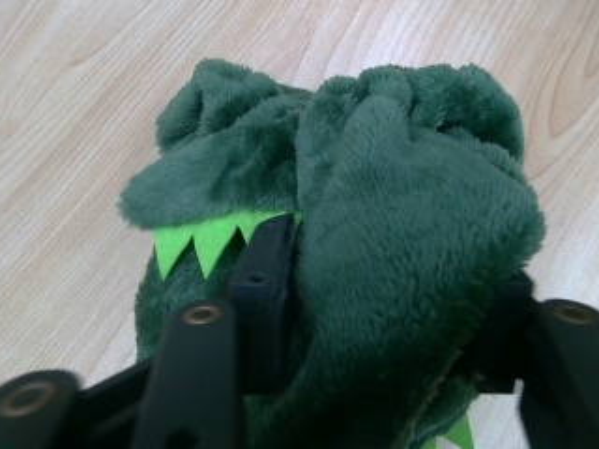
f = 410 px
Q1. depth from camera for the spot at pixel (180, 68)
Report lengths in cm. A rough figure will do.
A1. 21

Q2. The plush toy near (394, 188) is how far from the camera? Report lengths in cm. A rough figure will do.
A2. 8

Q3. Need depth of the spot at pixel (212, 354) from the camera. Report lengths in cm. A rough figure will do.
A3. 6

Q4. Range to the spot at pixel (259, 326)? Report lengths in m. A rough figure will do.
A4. 0.07

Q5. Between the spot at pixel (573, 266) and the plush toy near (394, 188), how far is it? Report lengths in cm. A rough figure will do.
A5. 15

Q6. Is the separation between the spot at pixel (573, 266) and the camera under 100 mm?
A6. no

